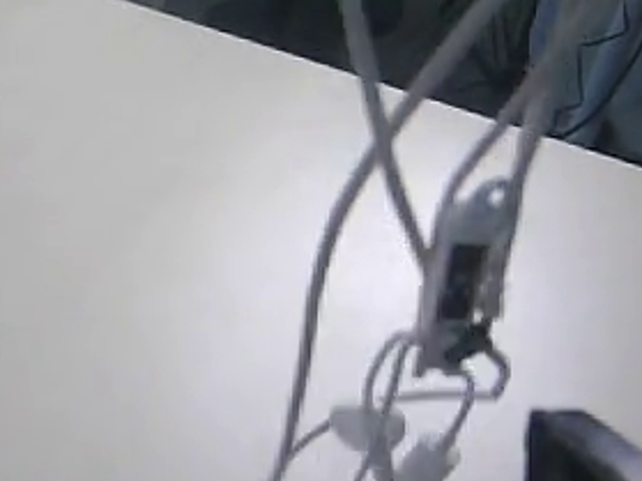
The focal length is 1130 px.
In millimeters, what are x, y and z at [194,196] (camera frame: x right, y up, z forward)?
(-87, 30, 771)

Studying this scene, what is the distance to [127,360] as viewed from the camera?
2.072 ft

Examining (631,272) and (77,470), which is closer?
(77,470)

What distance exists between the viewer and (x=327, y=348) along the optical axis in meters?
0.675

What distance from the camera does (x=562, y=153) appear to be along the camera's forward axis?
3.025ft

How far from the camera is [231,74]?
92.0 cm

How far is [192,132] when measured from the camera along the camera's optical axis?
2.748 feet

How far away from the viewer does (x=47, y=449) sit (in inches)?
22.37

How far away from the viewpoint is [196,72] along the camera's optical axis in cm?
91.2

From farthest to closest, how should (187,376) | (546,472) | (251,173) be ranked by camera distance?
(251,173) > (187,376) > (546,472)

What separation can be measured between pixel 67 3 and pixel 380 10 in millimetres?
1976

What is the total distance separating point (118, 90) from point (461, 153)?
0.888 feet

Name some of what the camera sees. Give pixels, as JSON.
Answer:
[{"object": "inline remote", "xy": [472, 261]}]

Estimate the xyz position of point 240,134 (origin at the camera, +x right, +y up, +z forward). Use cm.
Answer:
(-6.1, 8.0, 84.8)

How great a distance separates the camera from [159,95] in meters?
0.871

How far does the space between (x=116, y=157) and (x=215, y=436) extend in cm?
26.4

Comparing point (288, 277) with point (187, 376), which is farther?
point (288, 277)

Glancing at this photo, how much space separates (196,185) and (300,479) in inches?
10.39
